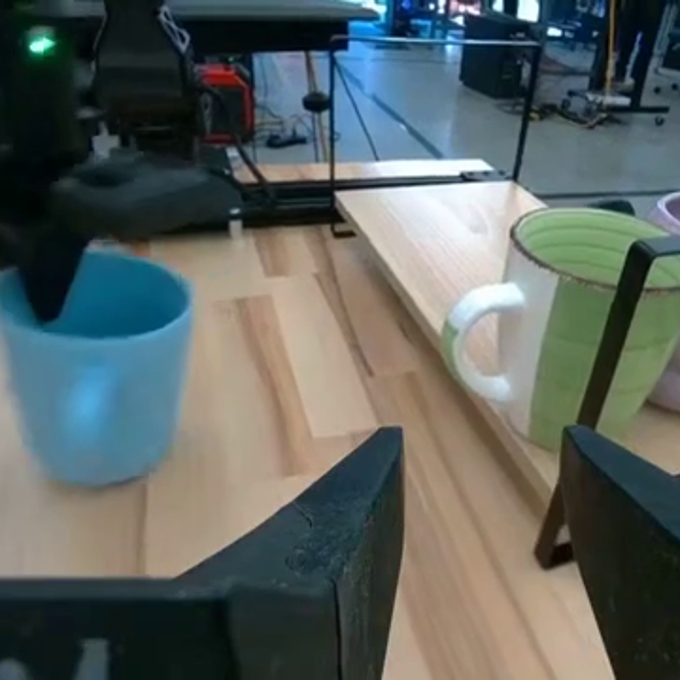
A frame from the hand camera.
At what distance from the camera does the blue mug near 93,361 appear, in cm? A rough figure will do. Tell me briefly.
The blue mug near 93,361 appears at a camera distance of 27 cm.
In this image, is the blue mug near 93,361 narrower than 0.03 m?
No
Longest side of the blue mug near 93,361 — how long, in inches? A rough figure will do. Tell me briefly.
The longest measurement of the blue mug near 93,361 is around 5 in.
